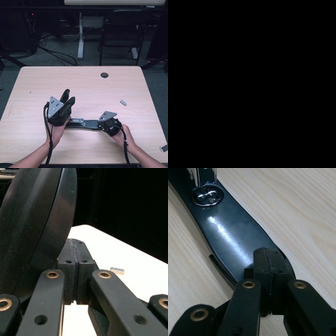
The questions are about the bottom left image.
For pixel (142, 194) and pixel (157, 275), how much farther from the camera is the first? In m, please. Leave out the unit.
0.630
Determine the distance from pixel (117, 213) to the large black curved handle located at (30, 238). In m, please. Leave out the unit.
1.272
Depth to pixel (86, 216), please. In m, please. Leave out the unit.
1.559
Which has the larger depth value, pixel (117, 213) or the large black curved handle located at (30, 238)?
pixel (117, 213)
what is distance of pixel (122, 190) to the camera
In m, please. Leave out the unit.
1.188
